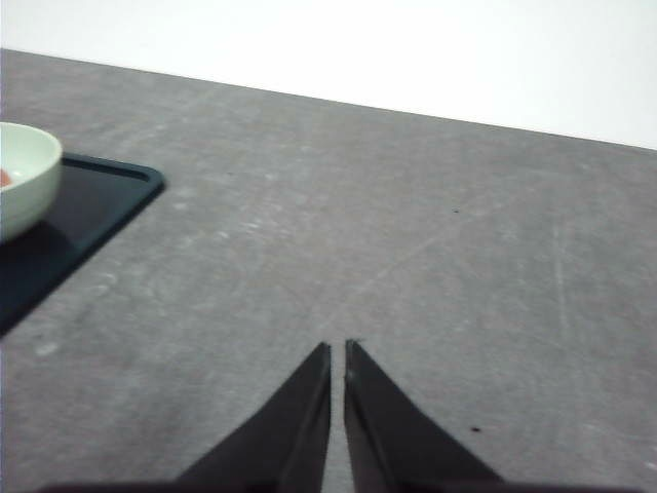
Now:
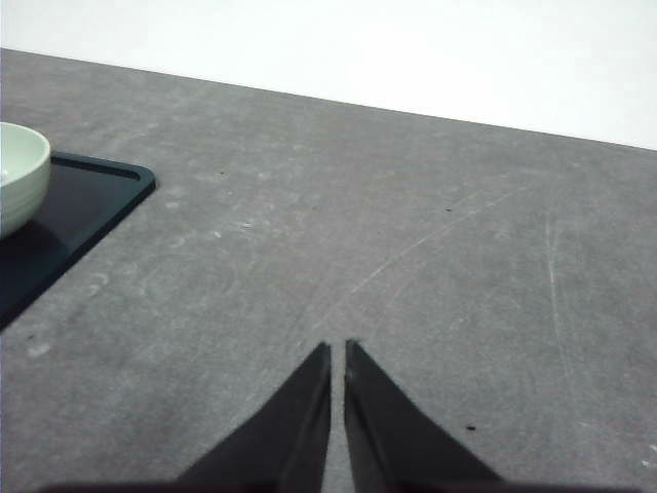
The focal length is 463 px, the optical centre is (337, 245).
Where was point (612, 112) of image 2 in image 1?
[622, 112]
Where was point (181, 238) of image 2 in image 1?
[189, 239]
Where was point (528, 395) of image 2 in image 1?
[534, 398]
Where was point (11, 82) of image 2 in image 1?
[23, 84]
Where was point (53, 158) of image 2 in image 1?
[64, 159]
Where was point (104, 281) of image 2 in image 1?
[112, 282]
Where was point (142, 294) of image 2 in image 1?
[149, 294]
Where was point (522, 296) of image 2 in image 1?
[529, 298]
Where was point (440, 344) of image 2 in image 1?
[446, 346]
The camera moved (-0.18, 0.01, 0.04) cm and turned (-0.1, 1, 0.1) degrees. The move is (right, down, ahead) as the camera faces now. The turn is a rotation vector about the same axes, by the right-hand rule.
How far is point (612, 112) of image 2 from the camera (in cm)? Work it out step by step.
Same point in image 1: (622, 112)
Lens distortion: small
Corrected for the turn = (622, 112) rotated by (0.1, -1, -0.1) degrees = (611, 112)
Disparity in x = 611 - 612 = -1 px, too small to triangulate
Estimated depth ~ 66.9 cm
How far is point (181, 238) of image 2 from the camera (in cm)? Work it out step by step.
Same point in image 1: (189, 239)
Lens distortion: small
Corrected for the turn = (189, 239) rotated by (0.1, -1, -0.1) degrees = (180, 238)
Disparity in x = 180 - 181 = -1 px, too small to triangulate
Estimated depth ~ 35.9 cm
